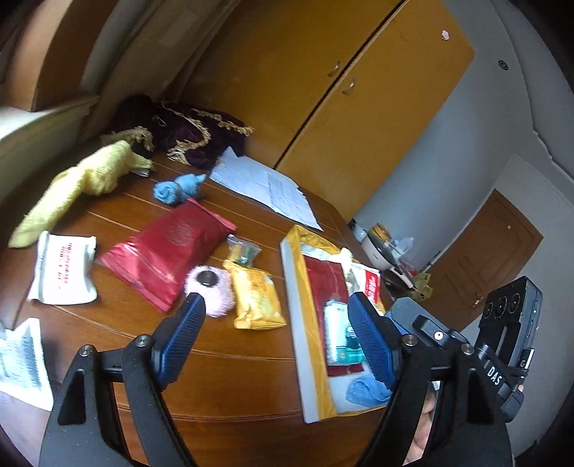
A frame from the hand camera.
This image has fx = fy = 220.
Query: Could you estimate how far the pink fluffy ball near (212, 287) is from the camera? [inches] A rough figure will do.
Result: Approximately 8 inches.
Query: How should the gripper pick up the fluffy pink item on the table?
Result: Close the fingers gently around its sides, since it looks soft and easy to squash.
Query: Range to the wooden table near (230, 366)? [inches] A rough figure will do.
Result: Approximately 7 inches.
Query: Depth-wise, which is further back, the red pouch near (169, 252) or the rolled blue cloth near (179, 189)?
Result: The rolled blue cloth.
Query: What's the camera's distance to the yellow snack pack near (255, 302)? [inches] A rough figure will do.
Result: Approximately 9 inches.
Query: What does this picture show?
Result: A robot gripper is held over a wooden table scattered with small packets, cloths and other items, next to an open yellow-edged box with more things inside.
